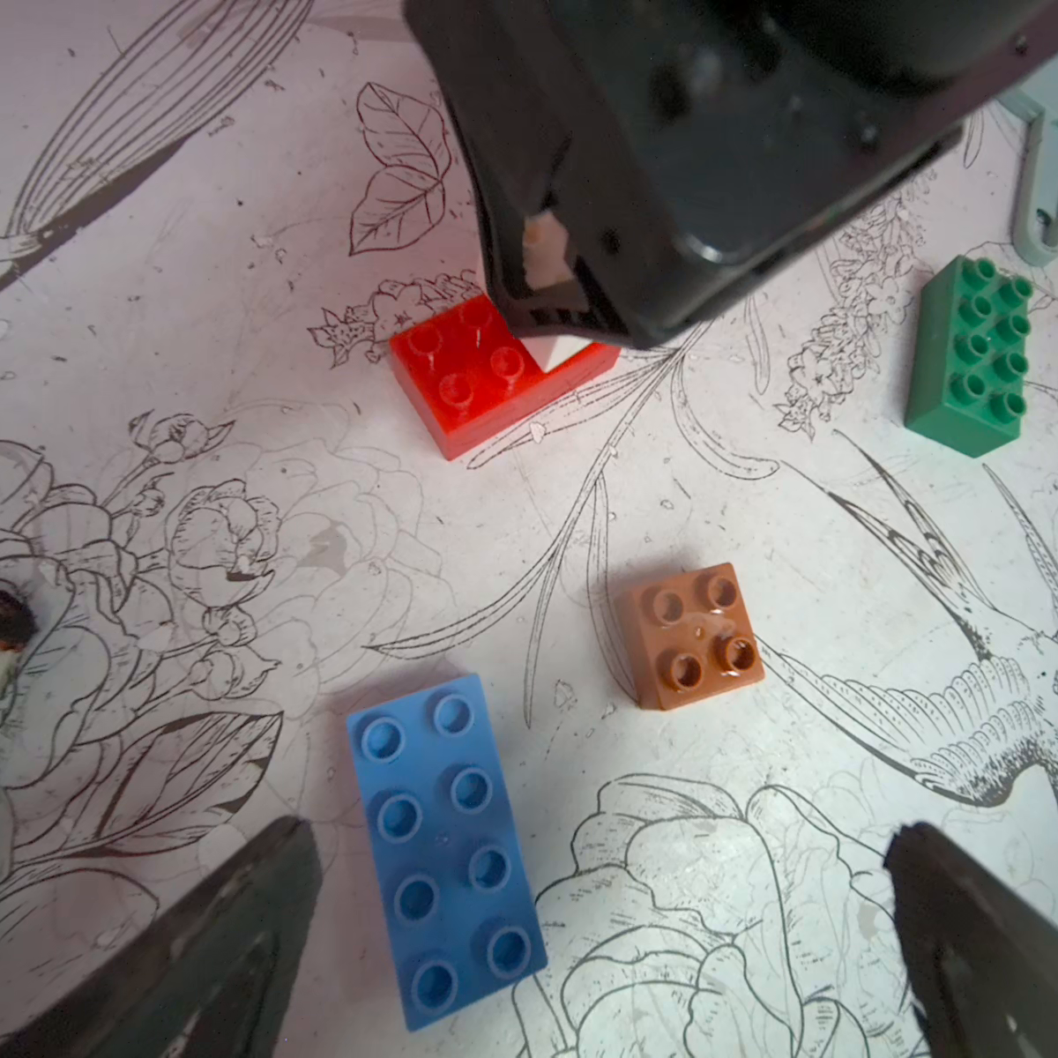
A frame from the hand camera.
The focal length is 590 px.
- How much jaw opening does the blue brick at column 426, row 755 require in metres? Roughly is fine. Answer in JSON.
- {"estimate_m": 0.03}
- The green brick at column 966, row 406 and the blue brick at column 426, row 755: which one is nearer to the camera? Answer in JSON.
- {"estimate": "blue brick"}
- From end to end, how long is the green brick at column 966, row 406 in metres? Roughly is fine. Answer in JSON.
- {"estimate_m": 0.07}
